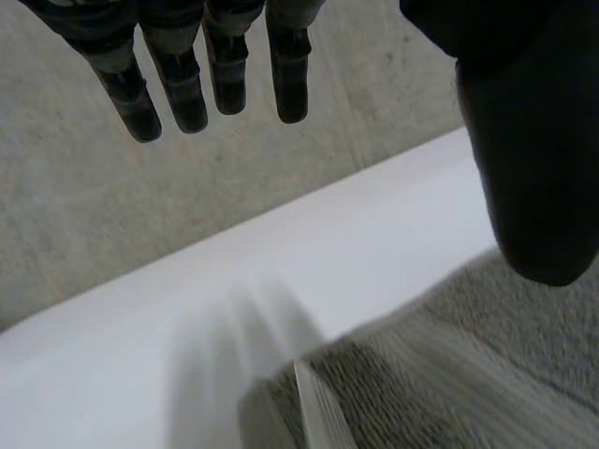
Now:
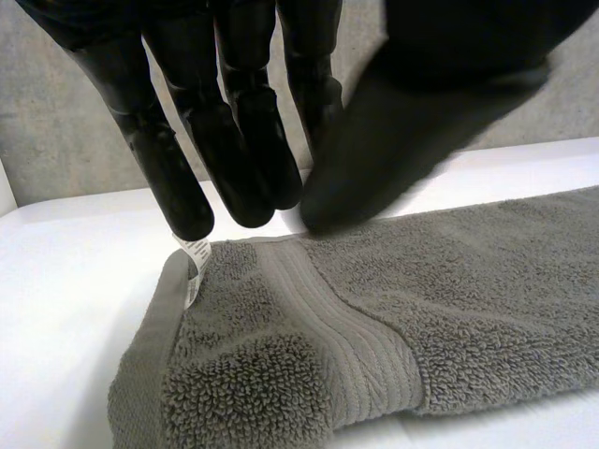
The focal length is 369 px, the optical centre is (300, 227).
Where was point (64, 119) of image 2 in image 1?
[18, 215]
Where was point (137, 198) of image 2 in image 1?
[135, 285]
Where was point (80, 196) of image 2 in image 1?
[64, 302]
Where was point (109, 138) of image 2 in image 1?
[81, 222]
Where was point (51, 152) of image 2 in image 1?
[13, 259]
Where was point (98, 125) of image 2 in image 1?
[63, 211]
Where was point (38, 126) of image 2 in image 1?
out of view
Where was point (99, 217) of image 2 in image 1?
[96, 328]
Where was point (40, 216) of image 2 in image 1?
[19, 347]
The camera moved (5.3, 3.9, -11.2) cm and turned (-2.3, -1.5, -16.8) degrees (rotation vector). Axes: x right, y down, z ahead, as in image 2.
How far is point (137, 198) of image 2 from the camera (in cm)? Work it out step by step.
In image 1: (135, 285)
Lens distortion: small
With the camera's turn undone = (135, 285) rotated by (2.3, 1.5, 16.8) degrees = (139, 222)
Disparity in y = 222 - 198 = 24 px
Pixels from centre = 222 - 227 = -5 px
Depth = (focal length · move down - pixels from centre · move ahead) / disparity = (369 · 3.9 - (-5) · (-11.2)) / 24 = (1439.1 - 56) / 24 = 1383.1 / 24 = 57.6 cm
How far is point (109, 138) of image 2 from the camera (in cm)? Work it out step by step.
In image 1: (81, 222)
Lens distortion: small
With the camera's turn undone = (81, 222) rotated by (2.3, 1.5, 16.8) degrees = (106, 146)
Disparity in y = 146 - 138 = 8 px, too small to triangulate
Estimated depth ≈ 60.0 cm
